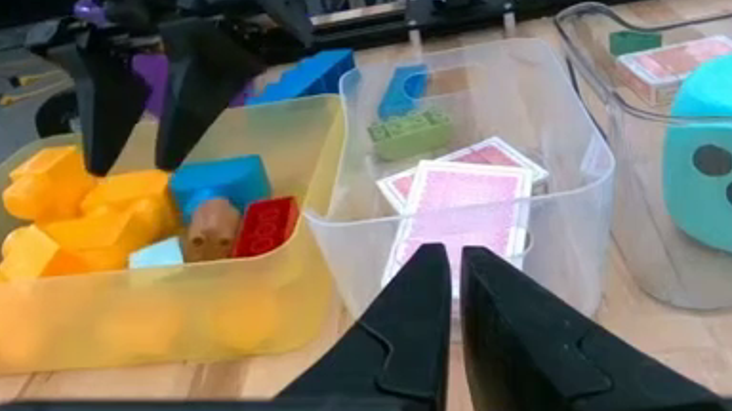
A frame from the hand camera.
I want to know how far the surface at (319, 231) is from the camera. In cm, please. Approximately 26.9 centimetres
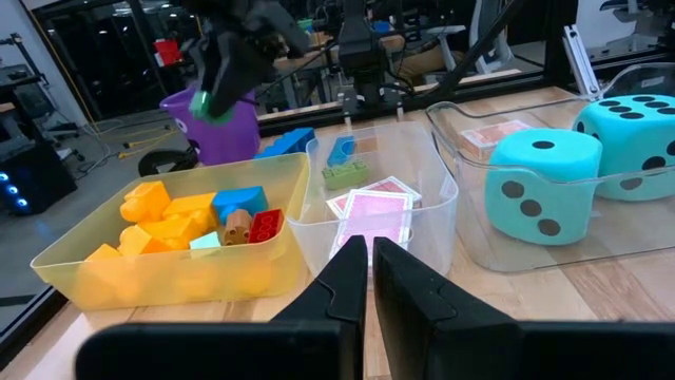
I want to know how far the surface at (365, 176) is from the camera. In cm, please. Approximately 47.6 centimetres
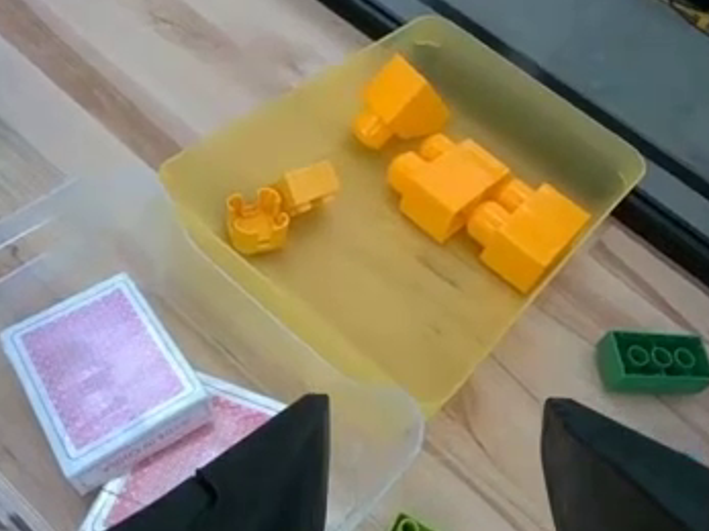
I want to know how far the surface at (56, 72) is from the camera. In cm, please. Approximately 46.3 centimetres
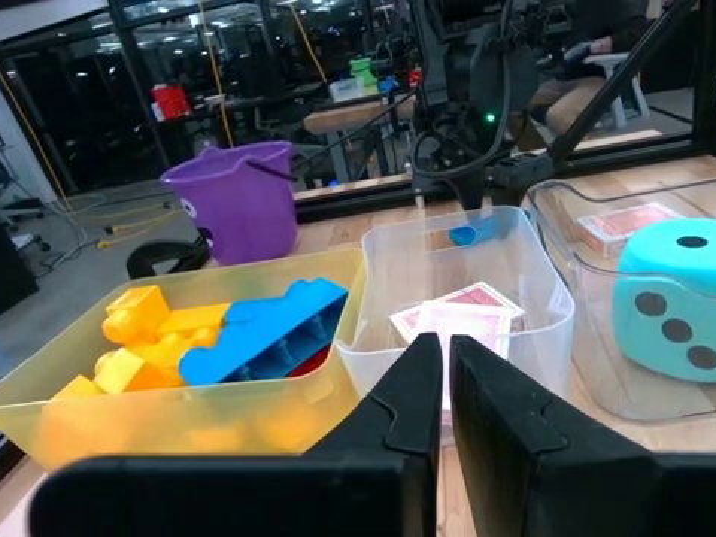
I want to know how far the surface at (145, 197) is from the camera. In cm, please. Approximately 484.8 centimetres
